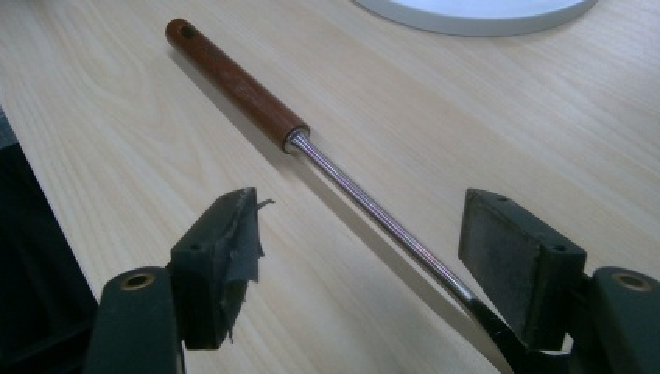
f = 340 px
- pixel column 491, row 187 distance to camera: 0.158 m
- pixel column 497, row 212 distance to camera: 0.083 m
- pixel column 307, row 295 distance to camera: 0.135 m
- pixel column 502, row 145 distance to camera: 0.169 m
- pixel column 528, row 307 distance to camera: 0.071 m
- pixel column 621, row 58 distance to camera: 0.198 m
